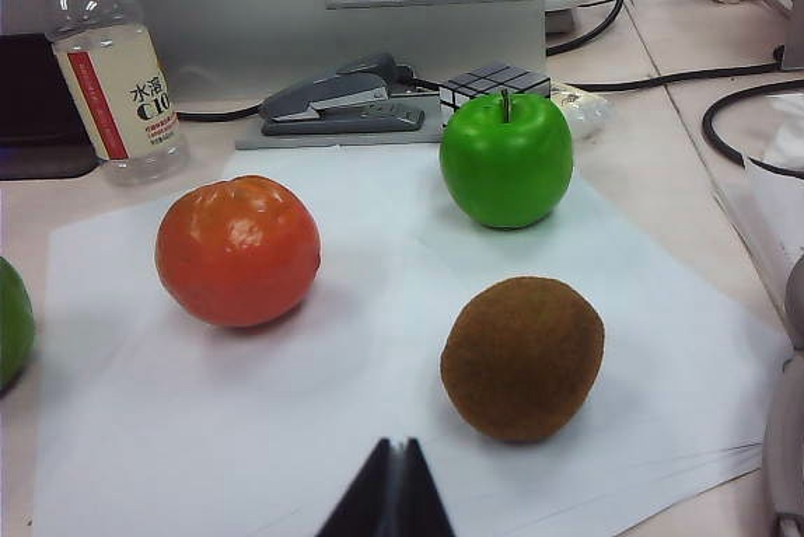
To drop the kiwi out of the shot soonest, which way should the camera pan, right or left? Answer in JSON.
Answer: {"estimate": "left"}
To tow the kiwi closer to the centre of the photo, which side of it should the rope be tied to, left or right? Answer in JSON.
Answer: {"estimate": "left"}
